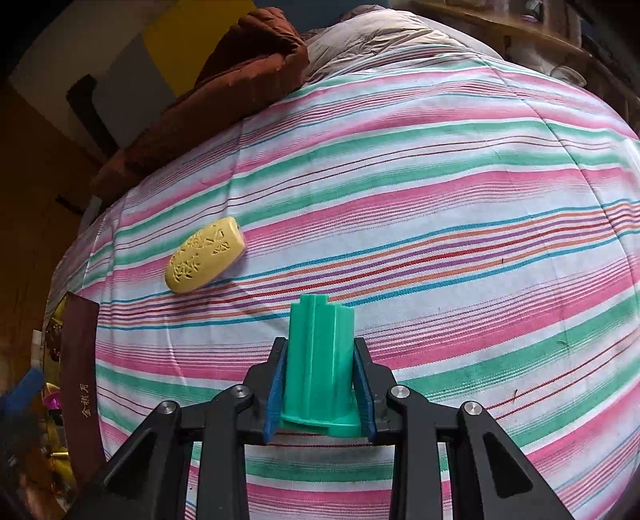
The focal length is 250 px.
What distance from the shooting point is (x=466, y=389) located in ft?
0.325

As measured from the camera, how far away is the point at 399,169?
6.18 inches

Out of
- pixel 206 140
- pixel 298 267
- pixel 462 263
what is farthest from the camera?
pixel 206 140

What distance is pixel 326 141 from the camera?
7.46 inches

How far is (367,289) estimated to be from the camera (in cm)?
13.7

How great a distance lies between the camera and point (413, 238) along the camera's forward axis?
0.137 metres

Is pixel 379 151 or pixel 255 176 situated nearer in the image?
pixel 379 151

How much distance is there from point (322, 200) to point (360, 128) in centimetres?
8.4

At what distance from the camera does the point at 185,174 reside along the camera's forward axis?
0.251 m

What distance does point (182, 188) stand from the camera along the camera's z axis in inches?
9.42

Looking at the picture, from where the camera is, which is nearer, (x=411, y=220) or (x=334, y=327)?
(x=334, y=327)

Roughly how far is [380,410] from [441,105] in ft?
0.808

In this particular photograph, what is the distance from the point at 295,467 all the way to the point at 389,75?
0.372 m

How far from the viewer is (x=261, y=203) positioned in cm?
18.7

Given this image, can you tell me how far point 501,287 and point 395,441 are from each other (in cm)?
10.2

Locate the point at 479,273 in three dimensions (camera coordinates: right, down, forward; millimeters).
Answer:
(90, -4, 118)

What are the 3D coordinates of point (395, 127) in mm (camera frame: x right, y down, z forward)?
(65, -129, 172)

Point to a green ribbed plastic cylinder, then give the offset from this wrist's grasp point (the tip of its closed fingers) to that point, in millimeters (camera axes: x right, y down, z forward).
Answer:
(320, 360), offset (0, -4, -33)
